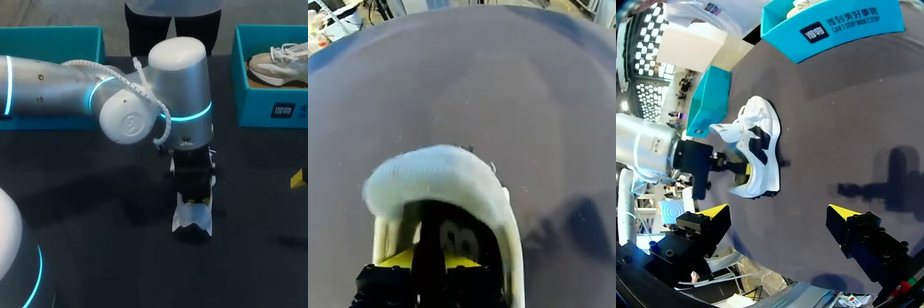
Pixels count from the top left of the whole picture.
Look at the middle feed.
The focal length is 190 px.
1. Compare the depth of the point at column 573, row 92 and the point at column 327, row 289; which is closer to the camera?
The point at column 327, row 289
2. Is the point at column 421, row 71 at less than 10 centimetres from the camera? (Y/N)
N
3. How far is the point at column 524, row 268 from me, looking through this camera? Roughly is fine. Don't use digits.
Fourteen centimetres
4. what is distance between the point at column 421, row 71 and the point at column 351, row 170
Roughly is fine. Don't use digits.
Fourteen centimetres
5. What's the range from the camera to the point at column 535, row 34? Roughly is fine. Don't use digits.
Twenty-three centimetres
6. how far away is the point at column 524, row 268 from the point at column 563, row 267
Roughly is fine. Don't use digits.
Four centimetres
